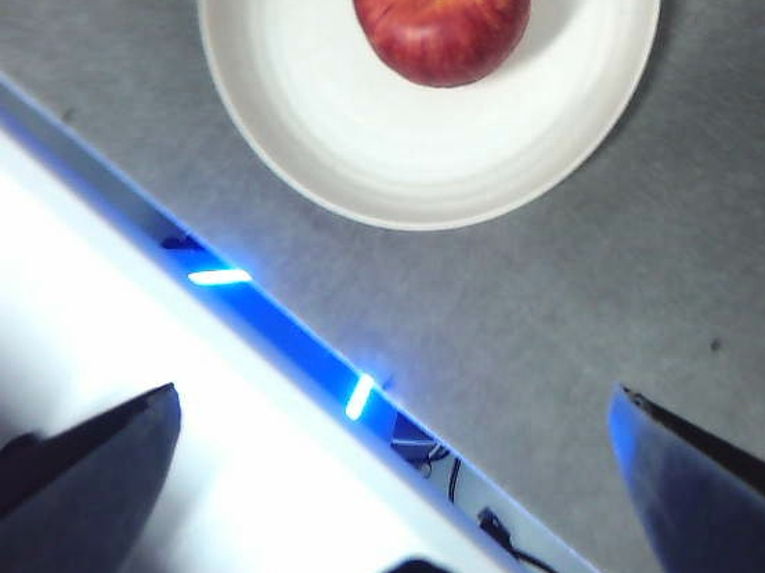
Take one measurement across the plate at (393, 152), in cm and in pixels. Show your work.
Physical span ≈ 18.6 cm
Edge pixels: (217, 89), (634, 89)
Span in pixels = 634 - 217 = 417 px
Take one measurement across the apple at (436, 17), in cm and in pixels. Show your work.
Physical span ≈ 6.6 cm
Edge pixels: (358, 17), (527, 17)
Span in pixels = 527 - 358 = 169 px
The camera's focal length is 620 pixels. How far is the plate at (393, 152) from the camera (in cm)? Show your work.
Depth = focal length × physical span / span in pixels = 620 × 18.6 / 417 = 27.7 cm
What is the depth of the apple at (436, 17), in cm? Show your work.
Depth = focal length × physical span / span in pixels = 620 × 6.6 / 169 = 24.2 cm
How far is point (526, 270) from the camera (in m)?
0.31
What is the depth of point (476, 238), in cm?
31.0
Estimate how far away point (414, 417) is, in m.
0.33
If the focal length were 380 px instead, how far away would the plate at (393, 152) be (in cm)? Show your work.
Depth = focal length × physical span / span in pixels = 380 × 18.6 / 417 = 16.9 cm
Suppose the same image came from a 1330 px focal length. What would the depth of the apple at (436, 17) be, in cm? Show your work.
Depth = focal length × physical span / span in pixels = 1330 × 6.6 / 169 = 51.9 cm
